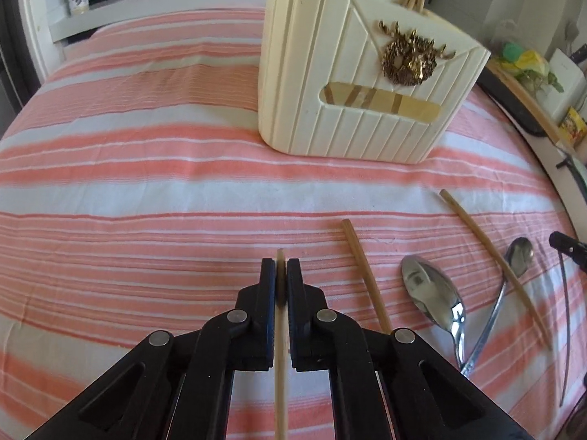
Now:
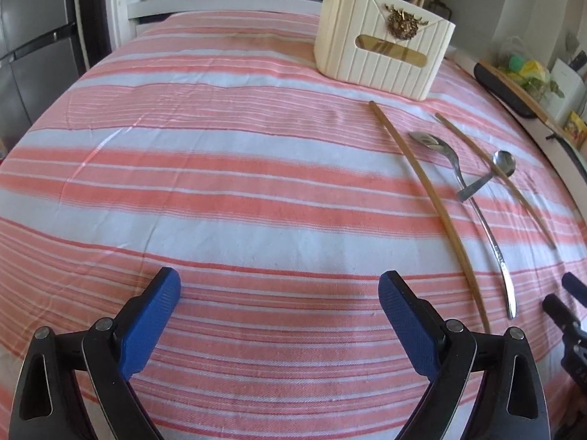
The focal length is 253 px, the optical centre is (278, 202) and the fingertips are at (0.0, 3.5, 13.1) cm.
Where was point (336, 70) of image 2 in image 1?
[288, 143]
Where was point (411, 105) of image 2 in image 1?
[408, 185]
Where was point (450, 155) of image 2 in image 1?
[451, 308]
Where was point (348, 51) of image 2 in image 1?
[308, 112]
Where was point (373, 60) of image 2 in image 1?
[352, 122]
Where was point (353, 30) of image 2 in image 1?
[317, 73]
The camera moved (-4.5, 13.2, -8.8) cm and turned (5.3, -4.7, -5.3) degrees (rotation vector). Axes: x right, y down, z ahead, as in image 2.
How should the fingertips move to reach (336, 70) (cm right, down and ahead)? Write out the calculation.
Same point in image 1: (288, 143)
Lens distortion: too large to triangulate
Depth ≈ 26.6 cm
Right of the camera ≈ 7.0 cm
Down from the camera ≈ -15.7 cm
From the fingertips = (right, down, depth) - fingertips = (7.0, -15.7, 26.6) - (0.0, 3.5, 13.1) = (7.0, -19.2, 13.5) cm
Between the fingers? no
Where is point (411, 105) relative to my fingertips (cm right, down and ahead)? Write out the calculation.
Same point in image 1: (408, 185)
Lens distortion: too large to triangulate
Depth ≈ 26.2 cm
Right of the camera ≈ 16.3 cm
Down from the camera ≈ -11.9 cm
From the fingertips = (right, down, depth) - fingertips = (16.3, -11.9, 26.2) - (0.0, 3.5, 13.1) = (16.3, -15.4, 13.1) cm
Between the fingers? no
